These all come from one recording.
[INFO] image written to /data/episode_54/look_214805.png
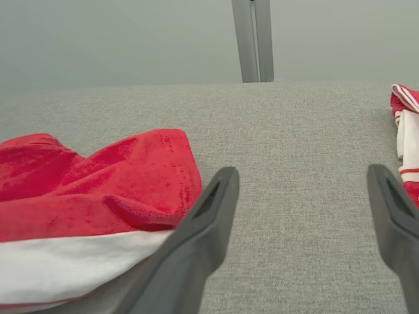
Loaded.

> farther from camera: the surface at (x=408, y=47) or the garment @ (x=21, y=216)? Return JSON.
{"result": "surface at (x=408, y=47)"}
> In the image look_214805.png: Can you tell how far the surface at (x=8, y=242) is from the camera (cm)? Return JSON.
{"result_cm": 19.9}
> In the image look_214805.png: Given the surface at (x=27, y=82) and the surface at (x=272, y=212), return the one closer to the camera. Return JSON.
{"result": "surface at (x=272, y=212)"}
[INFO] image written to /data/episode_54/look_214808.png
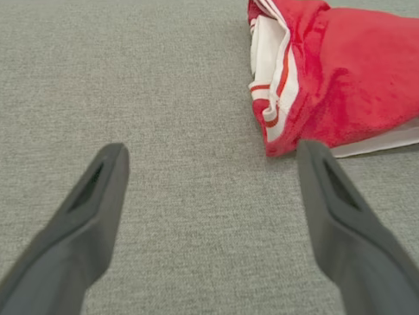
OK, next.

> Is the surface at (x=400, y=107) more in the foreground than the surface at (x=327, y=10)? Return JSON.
{"result": true}
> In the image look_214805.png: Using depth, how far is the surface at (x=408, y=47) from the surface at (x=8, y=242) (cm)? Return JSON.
{"result_cm": 71.8}
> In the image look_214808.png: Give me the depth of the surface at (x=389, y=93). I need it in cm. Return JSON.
{"result_cm": 23.4}
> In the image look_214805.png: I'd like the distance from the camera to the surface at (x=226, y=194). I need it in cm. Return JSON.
{"result_cm": 9.8}
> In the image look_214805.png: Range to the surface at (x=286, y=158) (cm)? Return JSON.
{"result_cm": 27.4}
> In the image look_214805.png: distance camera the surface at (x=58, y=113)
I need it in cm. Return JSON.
{"result_cm": 42.0}
